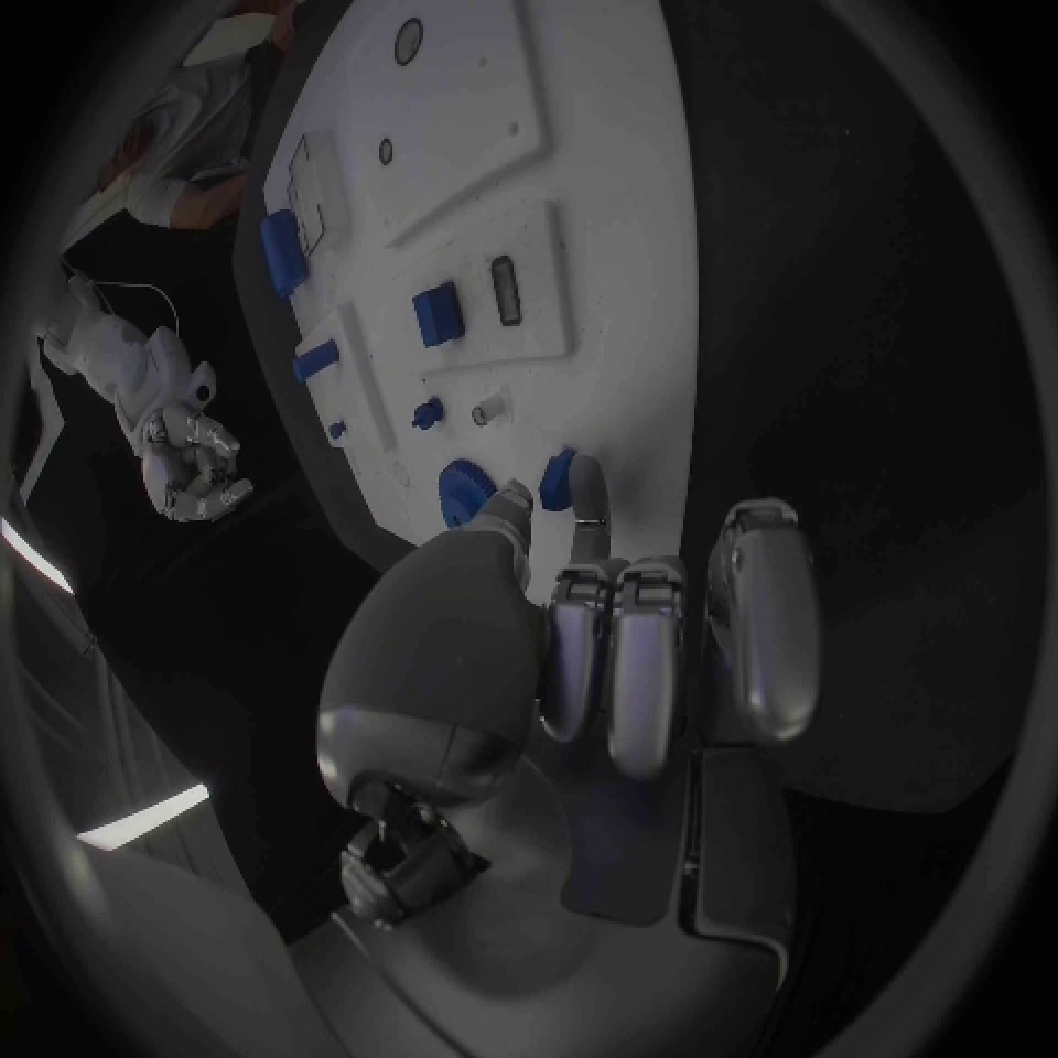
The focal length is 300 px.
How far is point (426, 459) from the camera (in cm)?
24.3
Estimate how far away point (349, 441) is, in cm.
28.6
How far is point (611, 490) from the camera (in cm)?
15.1
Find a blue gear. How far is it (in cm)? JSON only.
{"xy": [463, 486], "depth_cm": 20.6}
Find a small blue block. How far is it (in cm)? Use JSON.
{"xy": [439, 314], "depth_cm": 12.6}
